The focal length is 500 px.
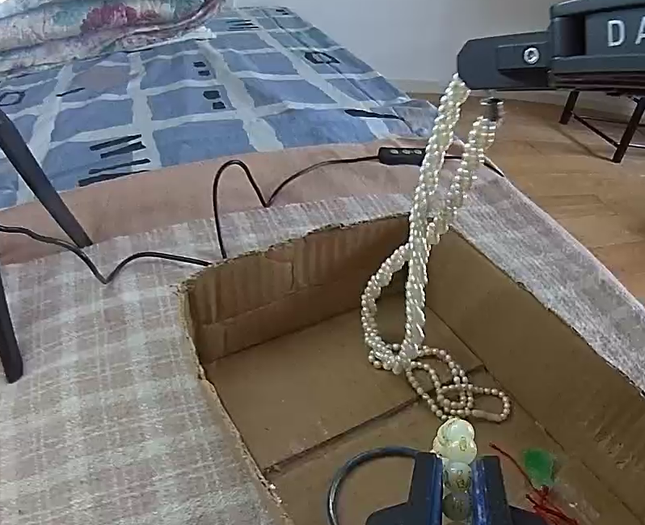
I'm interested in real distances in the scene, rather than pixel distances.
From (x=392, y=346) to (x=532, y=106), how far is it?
1889 mm

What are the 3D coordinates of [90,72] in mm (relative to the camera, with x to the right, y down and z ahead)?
(-440, -352, 797)

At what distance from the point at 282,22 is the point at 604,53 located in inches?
48.86

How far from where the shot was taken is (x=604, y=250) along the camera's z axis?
1050 millimetres

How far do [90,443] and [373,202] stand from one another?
303mm

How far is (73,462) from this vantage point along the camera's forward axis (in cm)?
23.1

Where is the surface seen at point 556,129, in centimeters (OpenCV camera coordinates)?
(84.1, -52.7, 168.0)

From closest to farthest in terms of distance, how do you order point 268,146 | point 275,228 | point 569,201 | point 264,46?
point 275,228
point 268,146
point 264,46
point 569,201

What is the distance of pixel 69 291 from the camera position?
333 millimetres

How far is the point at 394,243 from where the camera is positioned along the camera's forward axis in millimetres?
317

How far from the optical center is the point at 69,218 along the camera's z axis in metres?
0.358

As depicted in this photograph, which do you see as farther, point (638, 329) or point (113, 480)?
point (638, 329)

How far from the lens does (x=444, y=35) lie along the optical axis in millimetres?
1643

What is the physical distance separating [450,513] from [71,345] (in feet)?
0.894

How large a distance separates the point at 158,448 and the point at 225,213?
0.719 feet

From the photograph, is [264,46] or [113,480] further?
[264,46]

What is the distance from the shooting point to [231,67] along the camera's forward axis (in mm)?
805

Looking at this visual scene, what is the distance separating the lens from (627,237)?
1.115 meters

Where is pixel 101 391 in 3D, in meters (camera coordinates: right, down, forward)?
(-0.135, 0.068, 0.269)

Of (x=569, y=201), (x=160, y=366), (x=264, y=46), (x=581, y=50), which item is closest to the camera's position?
(x=581, y=50)

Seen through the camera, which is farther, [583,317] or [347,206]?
[347,206]

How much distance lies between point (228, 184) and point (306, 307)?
0.196 meters

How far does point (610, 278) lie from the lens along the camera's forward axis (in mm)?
366
